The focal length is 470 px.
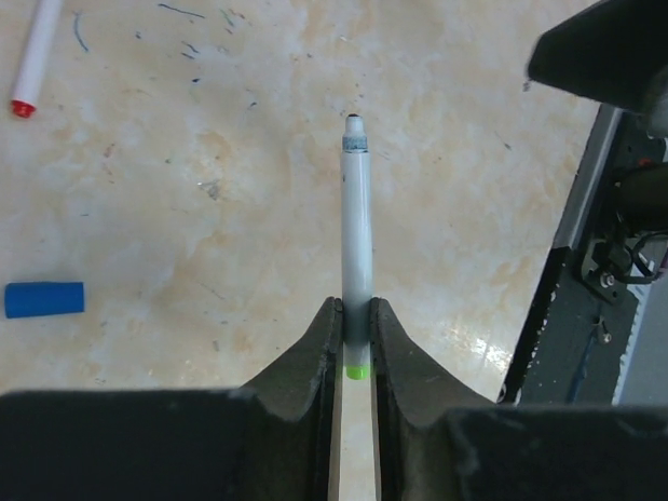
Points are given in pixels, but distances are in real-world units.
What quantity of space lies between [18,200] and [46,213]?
13 mm

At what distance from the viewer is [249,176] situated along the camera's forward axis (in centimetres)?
27.8

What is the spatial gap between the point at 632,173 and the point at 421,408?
0.445m

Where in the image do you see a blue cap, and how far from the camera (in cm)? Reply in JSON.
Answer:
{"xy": [44, 299], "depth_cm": 21.8}

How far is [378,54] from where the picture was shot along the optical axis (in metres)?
0.324

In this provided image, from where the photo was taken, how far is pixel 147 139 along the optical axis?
25.3cm

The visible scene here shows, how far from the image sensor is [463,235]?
35.2 cm

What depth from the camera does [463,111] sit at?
14.08 inches

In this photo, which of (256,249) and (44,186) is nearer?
(44,186)

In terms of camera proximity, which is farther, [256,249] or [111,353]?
[256,249]

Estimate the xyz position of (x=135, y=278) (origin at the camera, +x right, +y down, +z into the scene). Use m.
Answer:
(-0.103, 0.014, 0.247)

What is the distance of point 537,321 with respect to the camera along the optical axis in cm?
38.7

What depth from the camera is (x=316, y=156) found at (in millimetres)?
298

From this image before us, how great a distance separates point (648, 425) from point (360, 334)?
11.0 centimetres

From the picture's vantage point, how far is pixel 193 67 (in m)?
0.266

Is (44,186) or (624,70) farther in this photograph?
(44,186)

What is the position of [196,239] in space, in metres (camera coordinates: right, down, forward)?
(-0.076, -0.006, 0.263)

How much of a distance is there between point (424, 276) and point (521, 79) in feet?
0.654

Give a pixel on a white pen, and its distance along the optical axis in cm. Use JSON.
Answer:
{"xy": [357, 229], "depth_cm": 13.7}
